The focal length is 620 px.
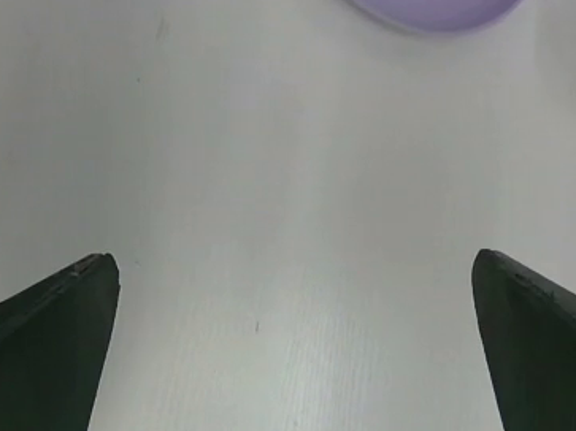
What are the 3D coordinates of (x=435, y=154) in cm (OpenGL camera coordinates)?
(10.2, 4.2, -42.6)

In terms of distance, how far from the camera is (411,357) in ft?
1.370

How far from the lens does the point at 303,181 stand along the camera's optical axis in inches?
15.54

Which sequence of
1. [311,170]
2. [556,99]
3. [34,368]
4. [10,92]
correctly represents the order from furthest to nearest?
[556,99], [311,170], [10,92], [34,368]

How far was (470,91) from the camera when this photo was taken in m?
0.437

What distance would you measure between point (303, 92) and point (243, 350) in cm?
16.7

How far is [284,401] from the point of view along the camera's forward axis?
389 mm

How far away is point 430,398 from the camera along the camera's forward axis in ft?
1.383

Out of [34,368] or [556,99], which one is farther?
[556,99]

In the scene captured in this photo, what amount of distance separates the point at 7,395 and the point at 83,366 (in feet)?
0.108

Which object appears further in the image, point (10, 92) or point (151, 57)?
point (151, 57)

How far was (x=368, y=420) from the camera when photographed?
1.337 ft

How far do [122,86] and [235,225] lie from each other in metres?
0.107

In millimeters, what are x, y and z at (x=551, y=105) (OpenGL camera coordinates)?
(198, 83, -460)

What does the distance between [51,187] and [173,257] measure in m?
0.080

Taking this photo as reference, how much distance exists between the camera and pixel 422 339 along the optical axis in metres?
0.420

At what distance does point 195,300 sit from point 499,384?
260 mm

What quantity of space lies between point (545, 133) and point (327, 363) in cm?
23.5

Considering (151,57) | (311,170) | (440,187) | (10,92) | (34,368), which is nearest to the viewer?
(34,368)

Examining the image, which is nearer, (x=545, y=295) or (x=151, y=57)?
(x=545, y=295)

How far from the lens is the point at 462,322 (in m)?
0.430

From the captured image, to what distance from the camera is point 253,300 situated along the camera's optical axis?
1.256ft

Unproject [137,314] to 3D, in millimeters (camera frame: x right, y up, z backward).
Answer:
(-87, -57, -361)
